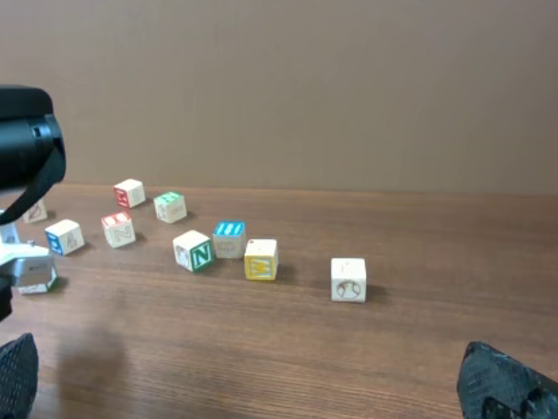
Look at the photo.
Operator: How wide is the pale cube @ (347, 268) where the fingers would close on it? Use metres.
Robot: 0.03 m
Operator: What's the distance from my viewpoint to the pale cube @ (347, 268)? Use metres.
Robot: 0.40 m
